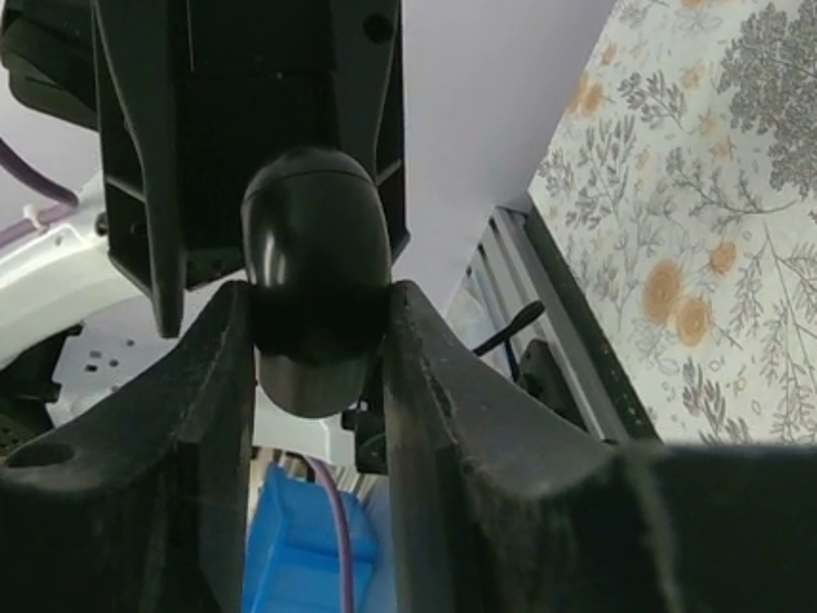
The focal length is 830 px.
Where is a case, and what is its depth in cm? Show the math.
Location: (315, 272)
Opposite edges: (306, 147), (334, 413)
Apparent size = √((334 − 306)² + (413 − 147)²) = 267 px
Actual size ≈ 4.5 cm
Depth = focal length × actual size ÷ apparent size = 830 × 4.5 ÷ 267 = 14.0 cm
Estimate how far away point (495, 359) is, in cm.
68.1
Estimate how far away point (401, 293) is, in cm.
13.1
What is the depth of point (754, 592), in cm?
3.0
